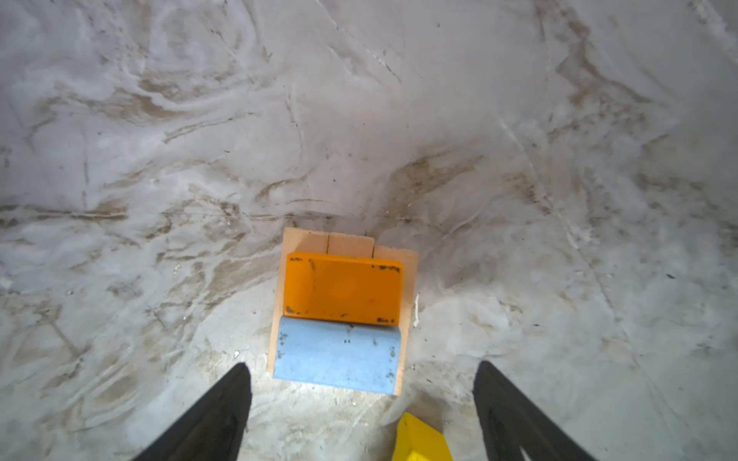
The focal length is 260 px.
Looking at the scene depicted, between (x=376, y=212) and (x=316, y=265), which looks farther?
(x=376, y=212)

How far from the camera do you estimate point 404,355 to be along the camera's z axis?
0.470 feet

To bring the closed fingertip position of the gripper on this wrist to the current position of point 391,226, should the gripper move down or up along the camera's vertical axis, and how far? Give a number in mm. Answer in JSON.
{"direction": "up", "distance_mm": 53}

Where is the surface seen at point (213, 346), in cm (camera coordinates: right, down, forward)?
(-8.9, 6.5, 15.6)

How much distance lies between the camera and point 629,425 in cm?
16.2

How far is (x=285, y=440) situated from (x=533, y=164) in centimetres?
21.7

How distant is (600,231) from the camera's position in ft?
0.518

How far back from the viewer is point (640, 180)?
15.7cm

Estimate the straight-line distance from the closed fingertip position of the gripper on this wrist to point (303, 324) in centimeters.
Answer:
4.3

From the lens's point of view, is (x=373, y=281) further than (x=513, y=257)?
No

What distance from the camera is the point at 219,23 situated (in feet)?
0.494

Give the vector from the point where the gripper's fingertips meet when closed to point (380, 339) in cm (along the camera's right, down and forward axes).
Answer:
(0.9, 0.0, 3.3)

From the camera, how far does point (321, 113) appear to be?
153mm

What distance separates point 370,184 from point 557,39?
0.137 m

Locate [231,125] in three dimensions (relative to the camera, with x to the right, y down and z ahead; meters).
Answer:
(-0.077, -0.057, 0.152)

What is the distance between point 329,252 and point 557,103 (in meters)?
0.158

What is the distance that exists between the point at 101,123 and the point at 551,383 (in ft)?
1.003

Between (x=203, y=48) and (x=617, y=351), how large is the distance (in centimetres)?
30.1

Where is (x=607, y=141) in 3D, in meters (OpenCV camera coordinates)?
(0.147, -0.050, 0.156)

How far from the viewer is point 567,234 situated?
0.517ft

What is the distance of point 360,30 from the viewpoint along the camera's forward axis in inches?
5.98

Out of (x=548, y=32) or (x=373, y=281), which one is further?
(x=548, y=32)

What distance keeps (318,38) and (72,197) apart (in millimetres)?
168

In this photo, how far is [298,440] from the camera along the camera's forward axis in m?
0.158

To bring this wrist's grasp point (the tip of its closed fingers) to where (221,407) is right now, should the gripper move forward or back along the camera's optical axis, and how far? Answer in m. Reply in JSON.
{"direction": "back", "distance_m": 0.019}
